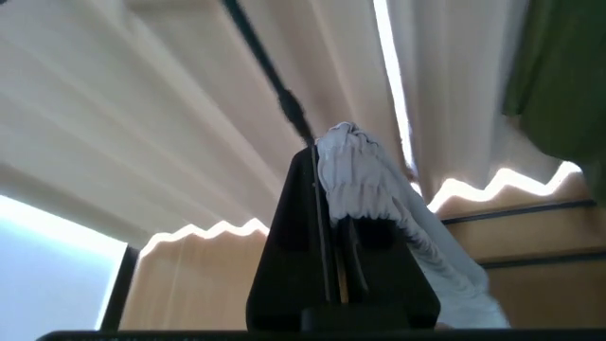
Depth check: is the surface at (60,324) in front of the surface at (501,264) from the camera's point of view? Answer yes or no.
Answer: No
The surface at (509,196) — depth, in mm?
Answer: 1020
Measure the straight-line distance from the surface at (501,264) to the surface at (60,324). Give it in mm.
Answer: 1712
Camera distance of the surface at (474,225), in mm?
Answer: 1061
